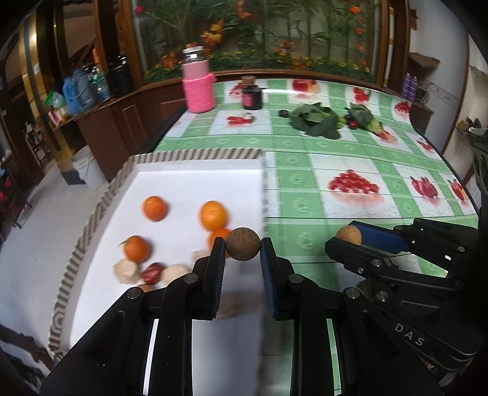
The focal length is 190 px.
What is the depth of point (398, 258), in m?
0.163
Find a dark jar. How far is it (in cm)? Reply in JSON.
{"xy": [252, 97], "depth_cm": 43.1}
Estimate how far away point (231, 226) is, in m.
0.217
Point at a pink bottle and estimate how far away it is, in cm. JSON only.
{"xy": [198, 88], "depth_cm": 41.4}
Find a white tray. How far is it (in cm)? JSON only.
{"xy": [195, 183], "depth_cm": 27.1}
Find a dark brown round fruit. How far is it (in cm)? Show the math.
Pixel: (243, 248)
Edge pixels: (243, 227), (243, 261)
Size in pixels = 261 - 227 = 34 px
Physical size ≈ 2.2 cm
Depth = focal length × physical size / size in pixels = 190 × 2.2 / 34 = 12.3 cm
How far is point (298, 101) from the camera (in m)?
0.491
